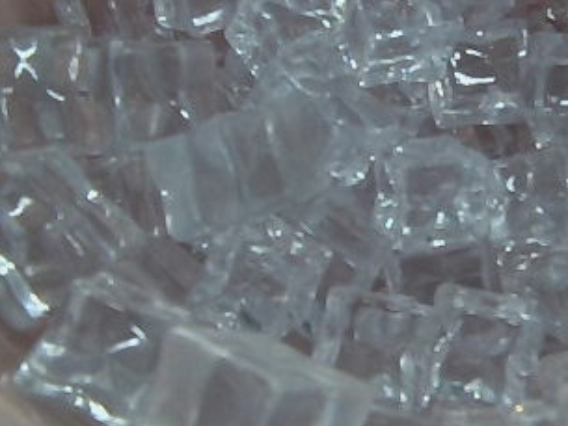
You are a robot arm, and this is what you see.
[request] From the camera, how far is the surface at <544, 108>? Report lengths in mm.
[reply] The camera is 190 mm from the surface at <544, 108>.
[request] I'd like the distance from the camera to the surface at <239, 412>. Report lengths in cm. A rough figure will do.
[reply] Maybe 13 cm.
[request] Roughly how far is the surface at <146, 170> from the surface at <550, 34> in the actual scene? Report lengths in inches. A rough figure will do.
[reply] That's roughly 4 in.
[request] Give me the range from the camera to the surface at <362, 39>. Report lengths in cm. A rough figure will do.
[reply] 19 cm from the camera.
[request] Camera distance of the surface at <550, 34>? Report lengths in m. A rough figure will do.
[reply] The camera is 0.20 m from the surface at <550, 34>.
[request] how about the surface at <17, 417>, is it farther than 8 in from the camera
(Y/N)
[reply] N
